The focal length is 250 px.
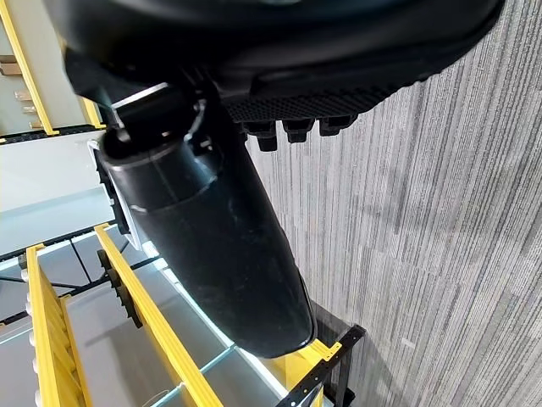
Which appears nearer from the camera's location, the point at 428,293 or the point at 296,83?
the point at 296,83

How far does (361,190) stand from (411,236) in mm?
193

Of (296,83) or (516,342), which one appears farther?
(516,342)

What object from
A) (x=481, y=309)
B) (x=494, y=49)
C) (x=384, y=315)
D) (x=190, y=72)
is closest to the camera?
(x=190, y=72)

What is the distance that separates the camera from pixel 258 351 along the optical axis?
0.292ft

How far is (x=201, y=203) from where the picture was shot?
0.200 ft

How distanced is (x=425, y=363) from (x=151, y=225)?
101.6 centimetres

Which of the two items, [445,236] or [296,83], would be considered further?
[445,236]

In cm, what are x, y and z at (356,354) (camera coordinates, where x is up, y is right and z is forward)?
(-58.5, 34.9, 104.7)

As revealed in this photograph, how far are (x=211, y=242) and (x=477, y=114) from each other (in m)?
0.662

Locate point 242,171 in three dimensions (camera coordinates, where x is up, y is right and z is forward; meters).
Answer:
(0.010, -0.007, 0.066)

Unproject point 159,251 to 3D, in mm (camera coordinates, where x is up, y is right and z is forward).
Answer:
(-11, -31, 70)

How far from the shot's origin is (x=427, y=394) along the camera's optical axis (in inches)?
32.56

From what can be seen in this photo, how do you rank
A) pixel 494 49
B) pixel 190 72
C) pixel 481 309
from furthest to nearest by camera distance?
pixel 481 309 > pixel 494 49 > pixel 190 72

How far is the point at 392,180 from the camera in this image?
2.314 feet

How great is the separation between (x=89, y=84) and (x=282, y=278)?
6.7cm

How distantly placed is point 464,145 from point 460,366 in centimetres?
61.3

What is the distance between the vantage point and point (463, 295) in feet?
2.145

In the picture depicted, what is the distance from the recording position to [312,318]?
99mm

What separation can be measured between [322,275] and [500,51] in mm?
848

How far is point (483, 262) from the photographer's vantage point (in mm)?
596

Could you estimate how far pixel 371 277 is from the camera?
0.865 metres

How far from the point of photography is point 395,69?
0.052 metres
